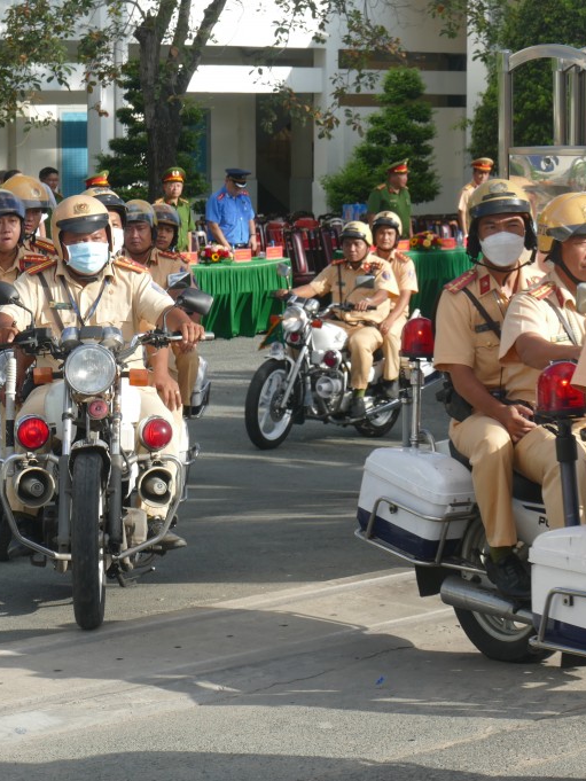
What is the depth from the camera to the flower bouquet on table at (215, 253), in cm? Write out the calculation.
Edges: (199, 255), (230, 251)
True span across the line of sight ≈ 34.9 cm
Span in pixels = √((230 − 199)² + (255 − 251)²) = 31 px
Focal length ≈ 1710 px
Depth = focal length × true span / span in pixels = 1710 × 34.9 / 31 = 1925.1 cm
